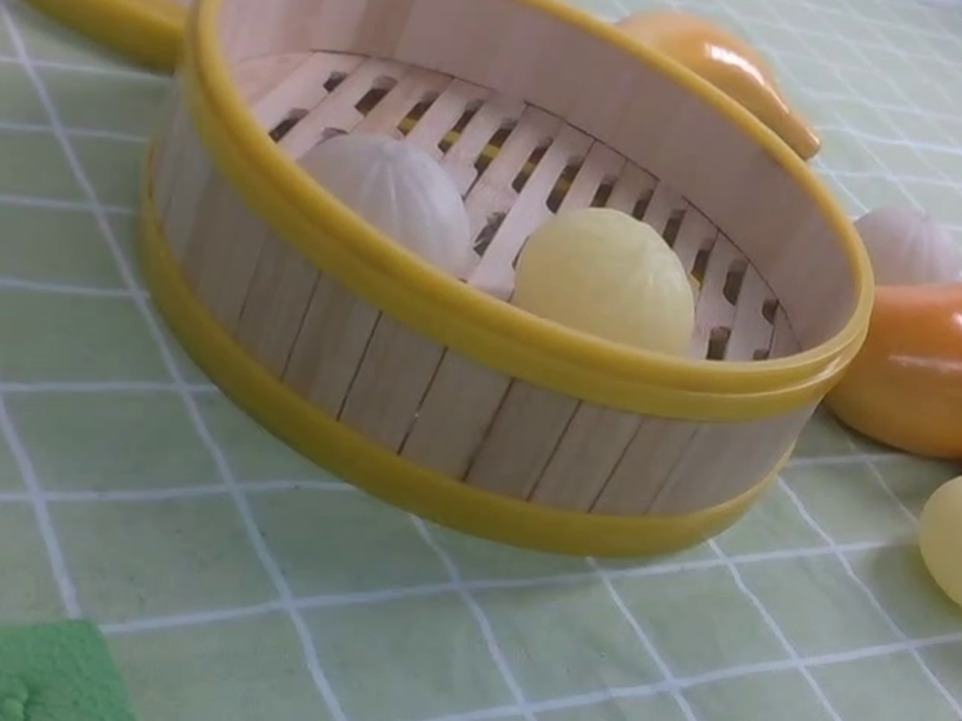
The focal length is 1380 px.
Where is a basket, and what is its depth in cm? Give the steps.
Location: (564, 443)
Edge pixels: (170, 99), (807, 418)
Size in the image = sqrt((807 - 170)**2 + (418 - 99)**2) = 712 px
Real size ~ 19.3 cm
Distance from the camera = focal length * real size / size in the image = 1380 * 19.3 / 712 = 37.4 cm
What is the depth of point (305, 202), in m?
0.334
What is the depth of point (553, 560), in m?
0.375
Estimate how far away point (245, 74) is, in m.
0.420
